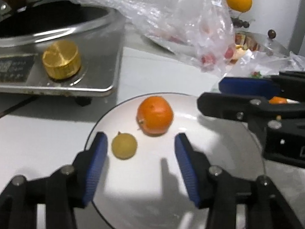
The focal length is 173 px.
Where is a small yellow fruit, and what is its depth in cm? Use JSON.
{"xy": [124, 145], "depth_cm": 15.3}
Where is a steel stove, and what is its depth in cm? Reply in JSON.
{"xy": [50, 72], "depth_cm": 15.1}
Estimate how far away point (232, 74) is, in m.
0.265
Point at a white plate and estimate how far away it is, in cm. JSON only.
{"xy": [150, 208], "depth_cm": 12.4}
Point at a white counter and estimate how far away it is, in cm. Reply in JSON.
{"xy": [33, 126], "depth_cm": 19.1}
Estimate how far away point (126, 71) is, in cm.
31.1
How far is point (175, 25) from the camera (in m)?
0.334
